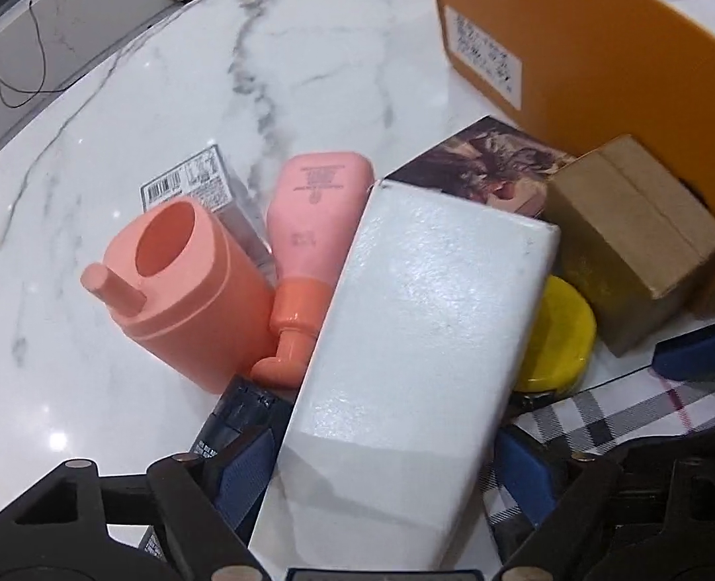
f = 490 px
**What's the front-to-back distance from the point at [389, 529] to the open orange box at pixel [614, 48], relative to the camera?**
around 0.8 inches

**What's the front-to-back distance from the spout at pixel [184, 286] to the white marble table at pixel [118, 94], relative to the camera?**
around 8.4 inches

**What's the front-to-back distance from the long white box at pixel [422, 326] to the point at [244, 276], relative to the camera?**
around 1.8 inches

